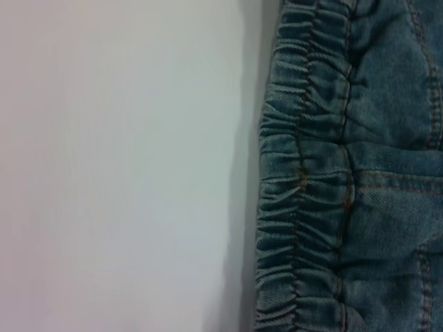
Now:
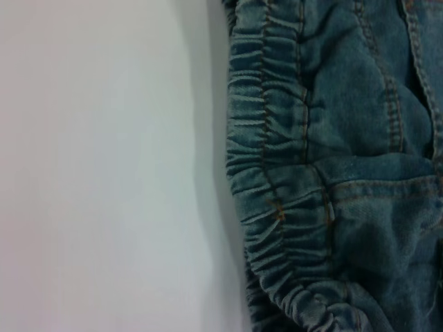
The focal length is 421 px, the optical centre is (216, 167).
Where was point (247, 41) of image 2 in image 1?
[298, 11]
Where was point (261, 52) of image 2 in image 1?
[311, 24]
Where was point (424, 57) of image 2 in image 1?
out of view
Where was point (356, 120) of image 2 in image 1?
[399, 103]
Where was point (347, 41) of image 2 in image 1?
[397, 25]
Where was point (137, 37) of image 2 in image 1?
out of view
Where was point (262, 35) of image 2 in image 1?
[314, 7]
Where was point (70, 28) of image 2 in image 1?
out of view
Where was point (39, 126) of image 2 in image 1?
[93, 74]
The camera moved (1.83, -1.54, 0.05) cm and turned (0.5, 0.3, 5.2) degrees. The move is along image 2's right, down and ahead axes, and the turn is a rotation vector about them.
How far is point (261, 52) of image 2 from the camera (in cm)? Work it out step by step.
Same point in image 1: (311, 24)
Lens distortion: small
With the camera's turn undone = (311, 24) rotated by (-0.5, -0.3, -5.2) degrees = (295, 20)
Shift in x = 295 - 261 = 34 px
Pixels from centre = 295 - 216 = 79 px
Depth = (focal length * move right - pixels from centre * move ahead) / shift = (421 * 1.83 - 79 * 0.05) / 34 = (770.43 - 3.95) / 34 = 766.48 / 34 = 22.5 cm
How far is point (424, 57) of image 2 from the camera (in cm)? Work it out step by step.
Same point in image 1: out of view, so can't triangulate
Depth by eye: about 26.8 cm
